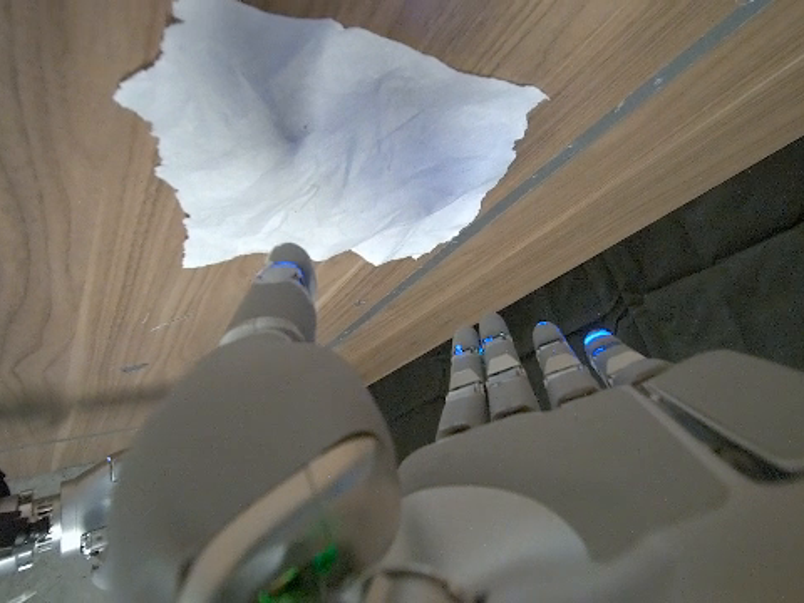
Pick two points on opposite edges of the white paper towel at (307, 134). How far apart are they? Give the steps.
True size ≈ 19.9 cm
Opposite edges: (153, 134), (523, 134)
Size in the image = 523 − 153 = 370 px
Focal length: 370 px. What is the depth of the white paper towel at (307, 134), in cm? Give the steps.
Depth = focal length × true size ÷ size in the image = 370 × 19.9 ÷ 370 = 19.9 cm
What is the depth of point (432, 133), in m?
0.211
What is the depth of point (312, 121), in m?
0.181
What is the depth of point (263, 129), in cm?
17.7
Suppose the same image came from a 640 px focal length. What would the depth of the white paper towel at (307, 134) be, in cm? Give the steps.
Depth = focal length × true size ÷ size in the image = 640 × 19.9 ÷ 370 = 34.4 cm
